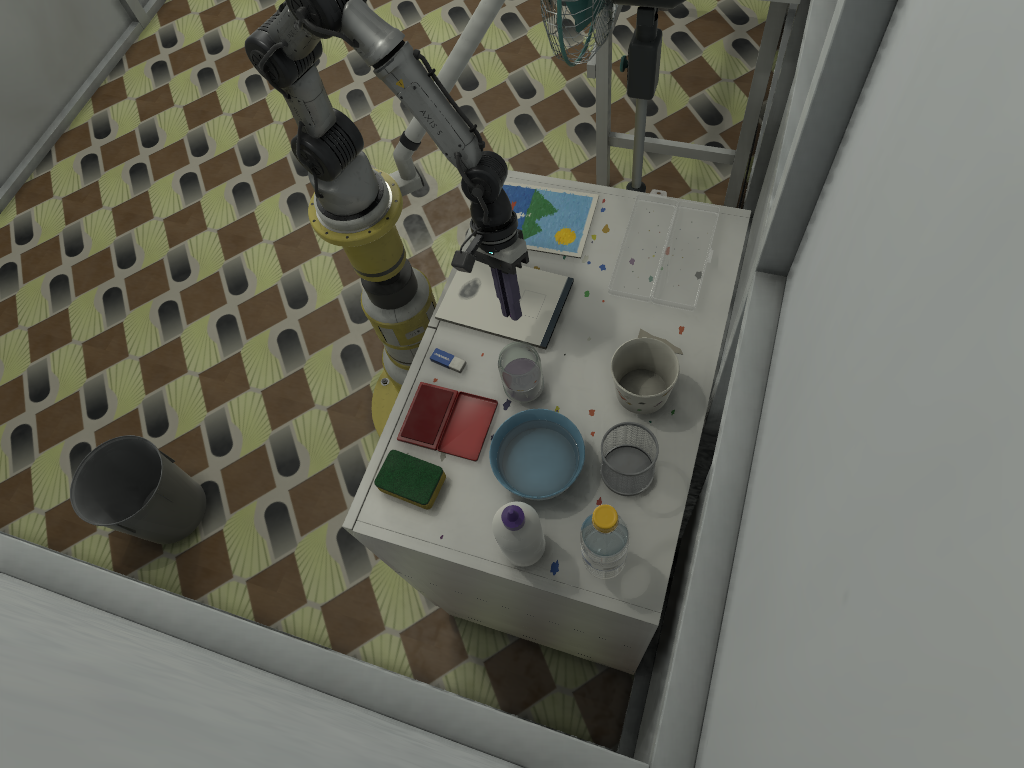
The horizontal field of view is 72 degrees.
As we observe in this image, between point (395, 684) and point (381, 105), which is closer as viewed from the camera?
point (395, 684)

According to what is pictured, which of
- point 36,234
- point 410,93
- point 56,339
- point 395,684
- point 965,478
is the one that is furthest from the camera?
point 36,234

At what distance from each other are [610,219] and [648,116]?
138.7 centimetres

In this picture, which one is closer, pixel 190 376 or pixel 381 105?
pixel 190 376

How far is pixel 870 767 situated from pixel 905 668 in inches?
1.38

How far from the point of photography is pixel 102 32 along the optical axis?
2.919 metres

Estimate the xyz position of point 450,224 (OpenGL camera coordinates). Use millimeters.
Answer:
(-208, 538, -2390)

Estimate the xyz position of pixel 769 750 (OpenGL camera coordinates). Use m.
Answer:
(0.126, -0.180, -0.347)

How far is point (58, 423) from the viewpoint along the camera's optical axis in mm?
2202

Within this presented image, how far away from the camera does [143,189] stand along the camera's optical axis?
8.614 feet

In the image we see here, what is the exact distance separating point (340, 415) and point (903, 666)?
6.553 ft

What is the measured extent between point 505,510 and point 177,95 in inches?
105.67

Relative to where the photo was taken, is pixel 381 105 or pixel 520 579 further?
pixel 381 105

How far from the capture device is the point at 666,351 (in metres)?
1.100

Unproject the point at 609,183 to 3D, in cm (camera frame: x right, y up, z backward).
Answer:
(32.9, 67.6, -238.7)

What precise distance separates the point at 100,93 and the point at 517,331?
2631mm

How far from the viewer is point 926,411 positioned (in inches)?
9.51

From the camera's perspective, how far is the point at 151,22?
3.085 meters

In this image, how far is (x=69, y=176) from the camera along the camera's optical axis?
2.701 m

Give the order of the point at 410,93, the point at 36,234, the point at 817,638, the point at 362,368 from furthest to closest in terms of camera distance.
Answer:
the point at 36,234 → the point at 362,368 → the point at 410,93 → the point at 817,638

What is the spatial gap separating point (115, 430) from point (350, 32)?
1.755m

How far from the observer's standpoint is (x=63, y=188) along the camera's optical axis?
267.5 cm

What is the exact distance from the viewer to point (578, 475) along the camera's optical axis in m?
1.050
